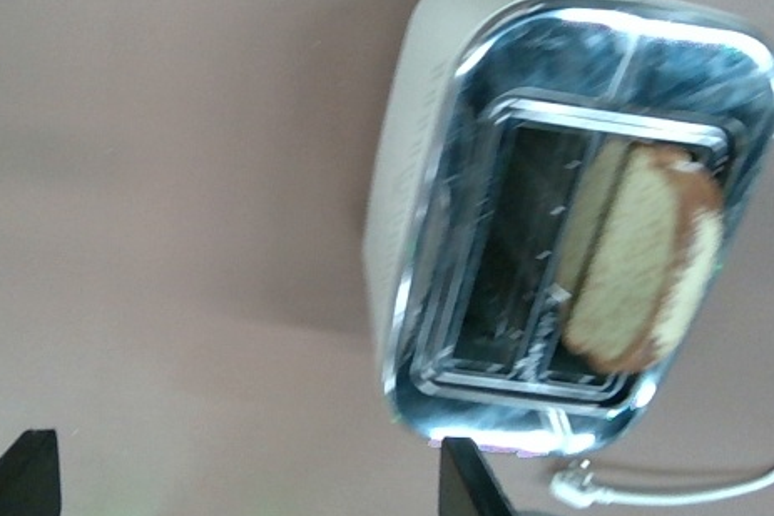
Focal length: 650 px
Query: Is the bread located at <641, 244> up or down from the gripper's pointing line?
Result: In gripper coordinates, pointing straight at the bread located at <641, 244> requires the gripper to move up.
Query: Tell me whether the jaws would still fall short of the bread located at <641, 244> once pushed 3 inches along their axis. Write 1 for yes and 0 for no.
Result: 1
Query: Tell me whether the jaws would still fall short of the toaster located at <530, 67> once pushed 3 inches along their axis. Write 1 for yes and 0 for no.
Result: 1
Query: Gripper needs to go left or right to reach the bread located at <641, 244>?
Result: Pretty sure it's right.
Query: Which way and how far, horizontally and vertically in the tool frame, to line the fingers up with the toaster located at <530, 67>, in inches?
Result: Shift 4.4 inches to the right and 4.3 inches up.
